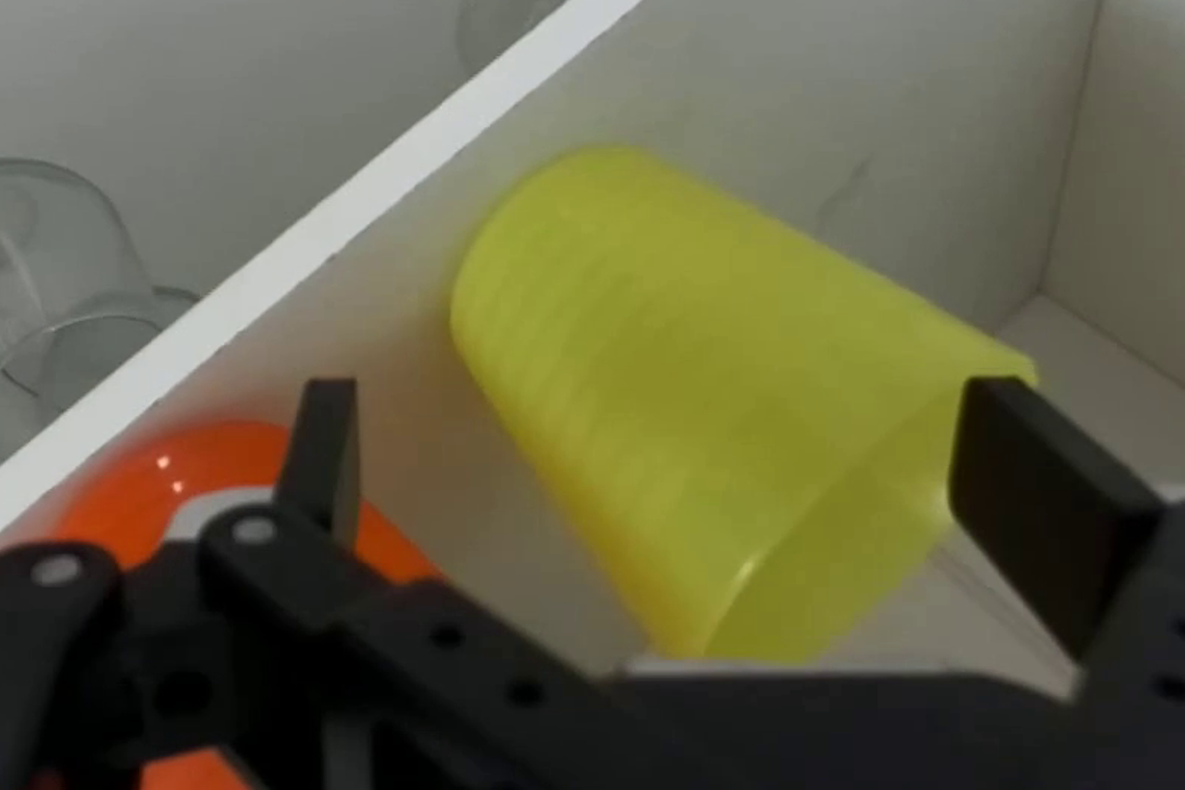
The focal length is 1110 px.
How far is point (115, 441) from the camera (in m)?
0.191
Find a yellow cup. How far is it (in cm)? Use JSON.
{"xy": [683, 374], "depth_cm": 17.5}
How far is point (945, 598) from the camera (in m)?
0.395
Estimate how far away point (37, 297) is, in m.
0.415
